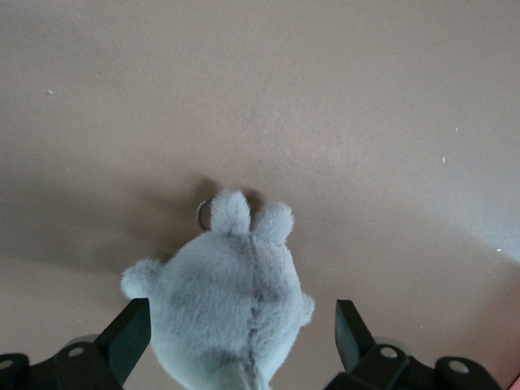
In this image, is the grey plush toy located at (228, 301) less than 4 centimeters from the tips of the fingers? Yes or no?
yes

